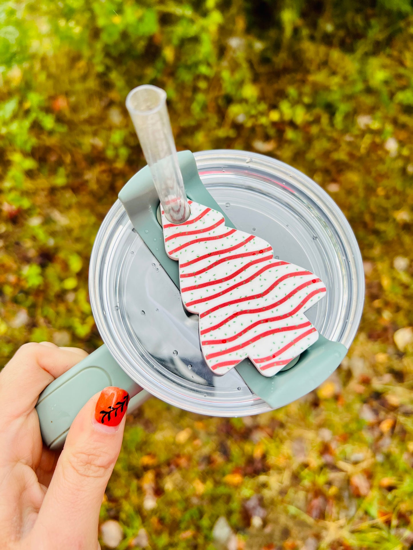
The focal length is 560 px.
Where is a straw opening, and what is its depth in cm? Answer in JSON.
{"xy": [145, 99], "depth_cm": 15.7}
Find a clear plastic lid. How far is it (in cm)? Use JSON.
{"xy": [157, 302], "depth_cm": 21.9}
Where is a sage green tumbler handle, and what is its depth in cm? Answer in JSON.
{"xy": [80, 392], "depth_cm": 19.8}
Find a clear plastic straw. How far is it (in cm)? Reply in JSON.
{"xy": [159, 148], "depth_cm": 16.6}
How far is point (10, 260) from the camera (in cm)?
29.1
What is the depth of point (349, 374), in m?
0.284
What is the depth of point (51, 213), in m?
0.294
